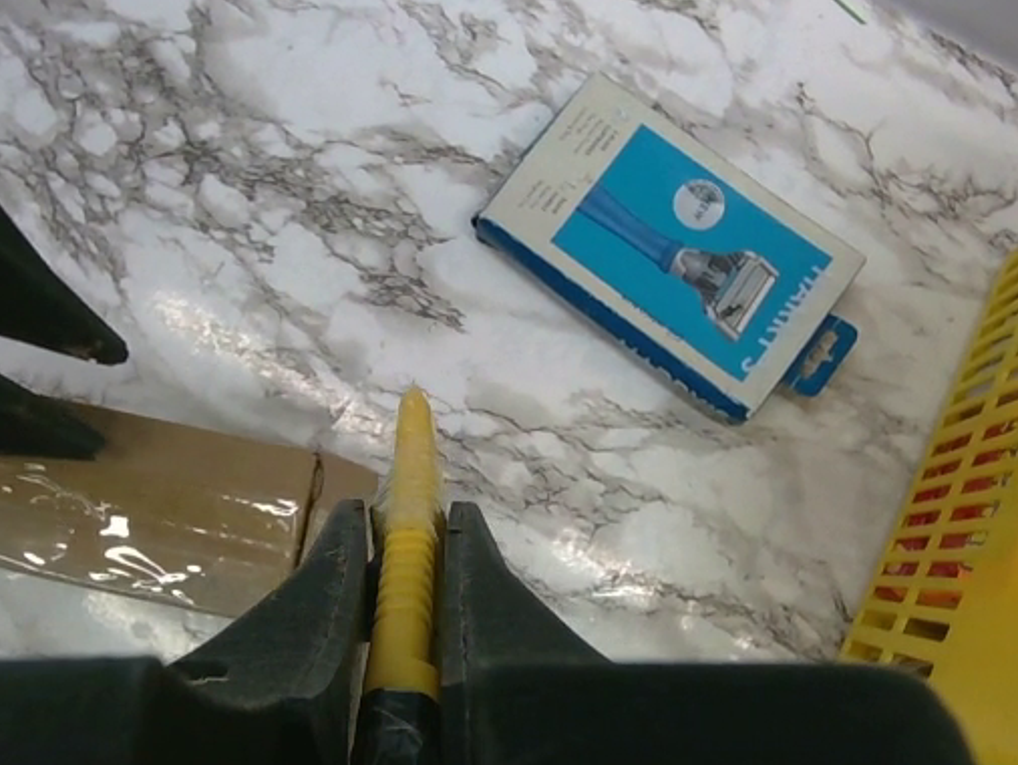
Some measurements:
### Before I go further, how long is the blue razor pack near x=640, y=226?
Roughly 21.2 cm

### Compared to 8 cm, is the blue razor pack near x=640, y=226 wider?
Yep

